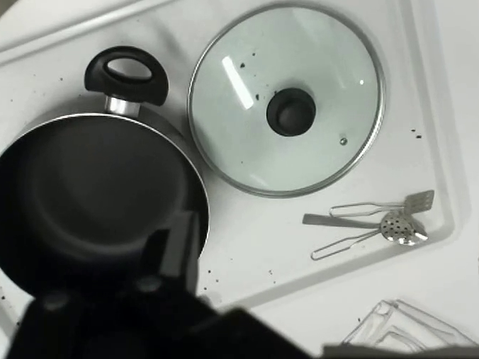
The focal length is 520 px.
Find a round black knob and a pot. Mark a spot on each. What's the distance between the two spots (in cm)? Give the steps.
Round black knob: at (291, 106), depth: about 60.8 cm
Pot: at (93, 184), depth: about 66.8 cm
Difference across the image: about 26.6 cm
Depth difference = 66.8 - 60.8 = 6.0 cm
Total distance = sqrt(difference across the image^2 + depth difference^2) = sqrt(26.6^2 + 6.0^2) = 27.3 cm
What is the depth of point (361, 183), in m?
0.704
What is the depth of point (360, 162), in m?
0.692
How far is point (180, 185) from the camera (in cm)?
67.6
